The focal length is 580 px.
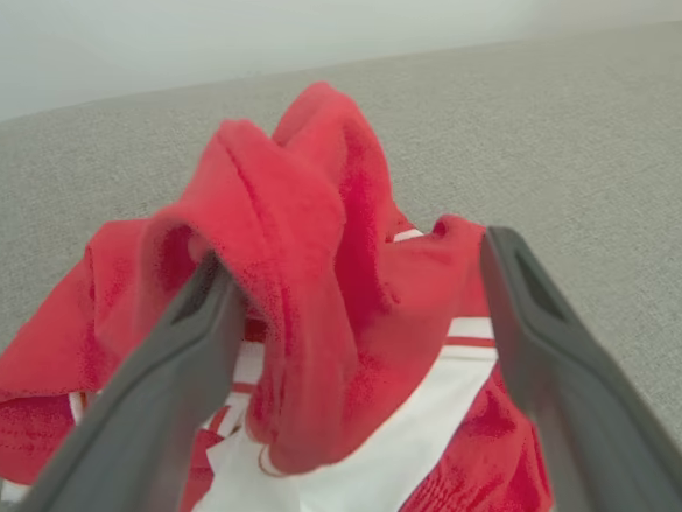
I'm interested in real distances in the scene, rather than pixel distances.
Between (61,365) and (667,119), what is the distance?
1.695 feet

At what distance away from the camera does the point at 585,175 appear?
1.406 feet

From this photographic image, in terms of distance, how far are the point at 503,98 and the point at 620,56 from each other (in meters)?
0.184

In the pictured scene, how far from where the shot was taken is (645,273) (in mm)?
359

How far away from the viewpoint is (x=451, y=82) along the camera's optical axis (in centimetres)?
52.0

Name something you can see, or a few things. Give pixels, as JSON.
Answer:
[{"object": "clothing", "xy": [315, 275]}]

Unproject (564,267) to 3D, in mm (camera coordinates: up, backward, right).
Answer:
(-7, -354, 137)

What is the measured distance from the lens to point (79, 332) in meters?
0.191

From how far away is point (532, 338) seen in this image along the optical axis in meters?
0.085

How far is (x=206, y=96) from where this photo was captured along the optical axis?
18.79 inches

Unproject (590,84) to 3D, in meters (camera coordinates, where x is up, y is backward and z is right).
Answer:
(0.159, -0.542, 0.232)

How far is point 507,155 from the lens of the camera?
0.437 meters

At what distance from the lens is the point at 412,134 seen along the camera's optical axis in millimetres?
448

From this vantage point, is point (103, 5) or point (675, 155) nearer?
point (675, 155)

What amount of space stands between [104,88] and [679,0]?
0.993 metres

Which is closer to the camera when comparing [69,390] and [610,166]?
[69,390]

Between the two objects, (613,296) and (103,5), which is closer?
(613,296)

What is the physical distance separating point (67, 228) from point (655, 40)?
62.8 centimetres
